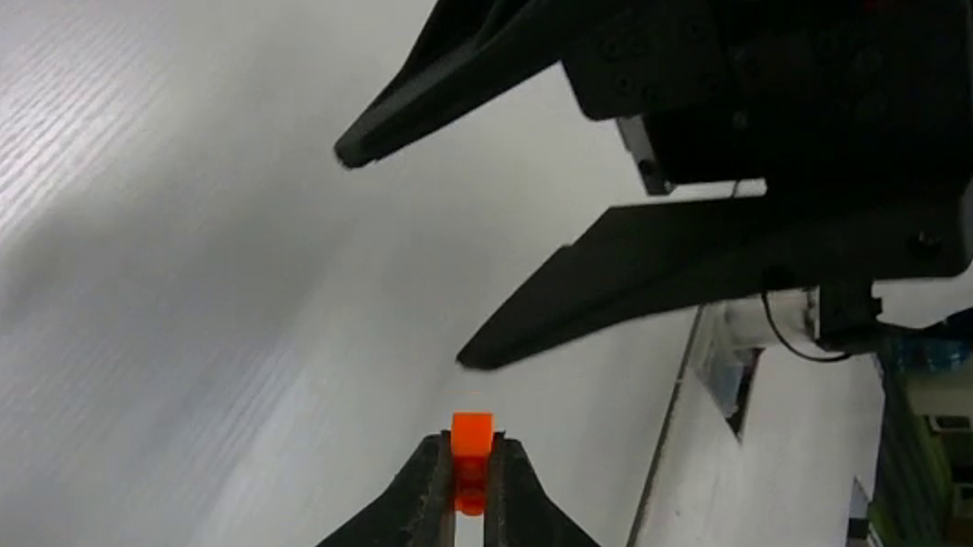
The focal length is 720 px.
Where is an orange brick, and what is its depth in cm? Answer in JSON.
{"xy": [468, 431], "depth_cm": 14.1}
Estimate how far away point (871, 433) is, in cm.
112.6
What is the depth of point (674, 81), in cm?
18.9
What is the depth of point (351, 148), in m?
0.157
